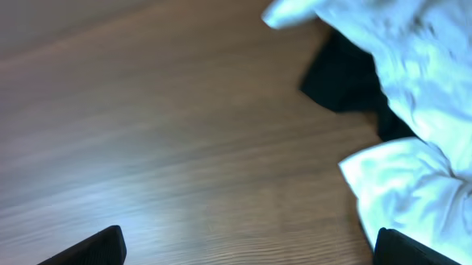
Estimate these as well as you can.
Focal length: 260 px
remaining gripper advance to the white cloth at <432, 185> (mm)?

136 millimeters.

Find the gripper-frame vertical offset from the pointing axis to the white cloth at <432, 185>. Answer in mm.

66 millimeters down.

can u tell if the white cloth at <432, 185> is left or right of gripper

Right.

